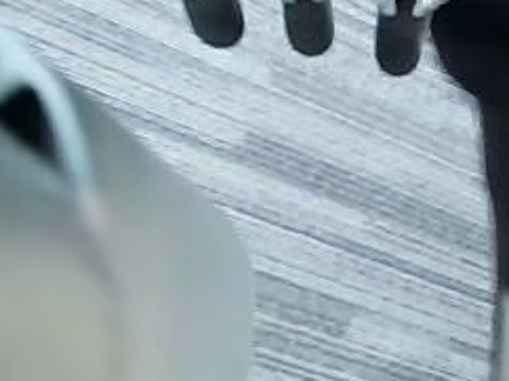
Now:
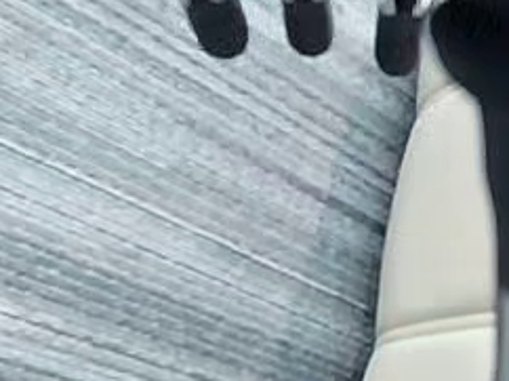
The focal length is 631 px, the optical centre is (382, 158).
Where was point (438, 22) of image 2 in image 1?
on the gripper
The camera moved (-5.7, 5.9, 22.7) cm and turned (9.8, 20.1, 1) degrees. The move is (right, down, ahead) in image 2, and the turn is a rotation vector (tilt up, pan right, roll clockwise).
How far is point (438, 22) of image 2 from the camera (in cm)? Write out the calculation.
Same point in image 1: it moves with the camera, so can't triangulate
Depth ~ 7.6 cm
